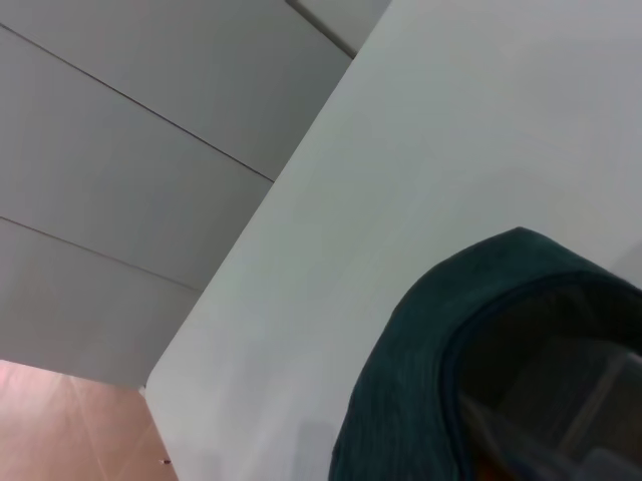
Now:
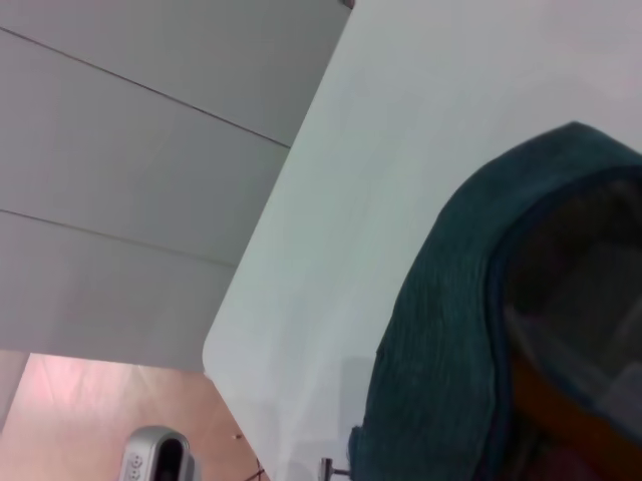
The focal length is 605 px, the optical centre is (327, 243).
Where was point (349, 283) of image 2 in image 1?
[319, 341]
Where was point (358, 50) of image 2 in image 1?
[360, 102]
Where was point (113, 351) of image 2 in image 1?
[48, 357]
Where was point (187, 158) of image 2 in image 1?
[159, 171]
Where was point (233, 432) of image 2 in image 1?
[161, 457]
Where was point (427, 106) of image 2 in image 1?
[426, 173]
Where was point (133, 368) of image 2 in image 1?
[64, 376]
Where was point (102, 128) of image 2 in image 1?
[76, 127]
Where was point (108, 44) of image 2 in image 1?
[97, 44]
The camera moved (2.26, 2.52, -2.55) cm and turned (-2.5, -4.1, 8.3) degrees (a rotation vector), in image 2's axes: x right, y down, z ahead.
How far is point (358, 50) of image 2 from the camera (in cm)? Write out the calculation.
Same point in image 1: (360, 102)
Lens distortion: small
Without the rotation = (360, 102) rotated by (2.5, 4.1, -8.3) degrees = (381, 67)
Shift in x = 381 − 358 = 23 px
Pixels from centre = 381 − 327 = 54 px
Depth = (focal length × move right − pixels from centre × move ahead) ÷ shift = (605 × 2.26 − 54 × (-2.55)) ÷ 23 = (1367.3 − (-137.7)) ÷ 23 = 1505 ÷ 23 = 65.4 cm
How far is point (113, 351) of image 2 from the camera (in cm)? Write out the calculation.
Same point in image 1: (48, 357)
Lens distortion: small
Without the rotation = (48, 357) rotated by (2.5, 4.1, -8.3) degrees = (117, 362)
Shift in y = 362 − 351 = 11 px
Pixels from centre = 362 − 243 = 119 px
Depth = (focal length × move down − pixels from centre × move ahead) ÷ shift = (605 × 2.52 − 119 × (-2.55)) ÷ 11 = (1524.6 − (-303.45)) ÷ 11 = 1828.05 ÷ 11 = 166.2 cm
